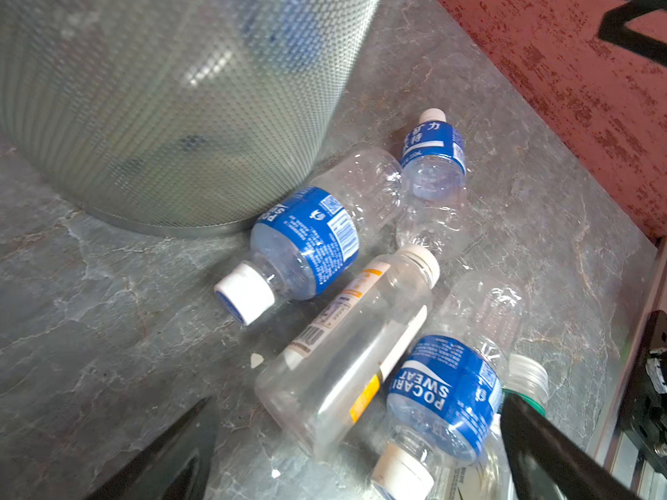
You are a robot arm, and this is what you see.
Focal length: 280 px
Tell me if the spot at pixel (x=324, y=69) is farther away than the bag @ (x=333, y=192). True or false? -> I can't spot any bag.
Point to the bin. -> (x=154, y=107)
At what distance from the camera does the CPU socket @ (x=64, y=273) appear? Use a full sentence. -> No CPU socket in view, so I can't say.
